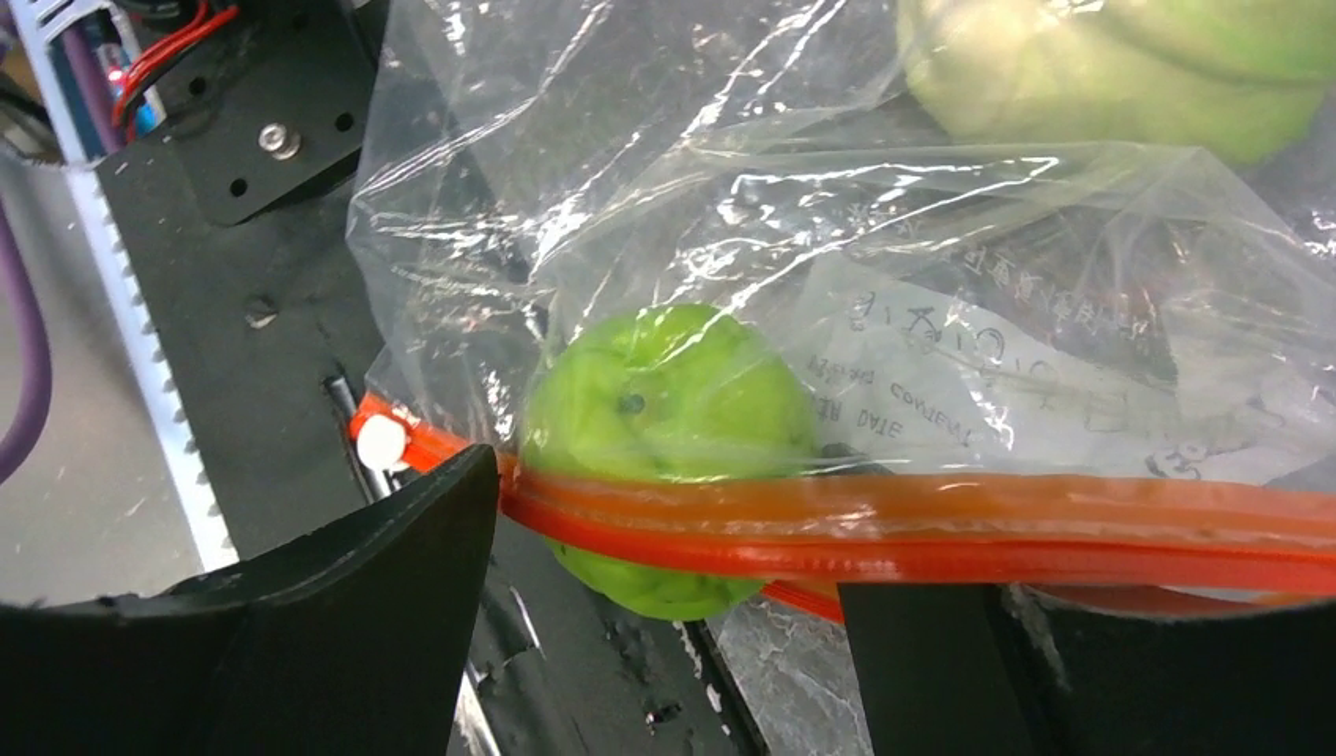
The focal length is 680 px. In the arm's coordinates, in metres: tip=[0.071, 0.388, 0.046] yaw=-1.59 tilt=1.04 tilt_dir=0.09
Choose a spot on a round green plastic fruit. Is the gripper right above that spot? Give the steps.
Round green plastic fruit: pixel (670, 400)
Where the gripper would land: (657, 456)
Offset right in the image ≈ 0.006 m
Offset up in the image ≈ 0.010 m
Image right, in the arm's axes = (cos(yaw), sin(yaw)) = (cos(-1.59), sin(-1.59)) = (-0.019, -1.000)
Image up, in the arm's axes = (-sin(yaw), cos(yaw)) = (1.000, -0.019)
Move = offset right × image right + offset up × image up = 0.006 × (-0.019, -1.000) + 0.010 × (1.000, -0.019) = (0.010, -0.006) m
Target = tip + move = (0.071, 0.388) + (0.010, -0.006) = (0.081, 0.382) m
Distance to move = √(0.010² + (-0.006)²) = 0.012 m
Lined up (within 0.02 m)? 0.012 < 0.02, so yes
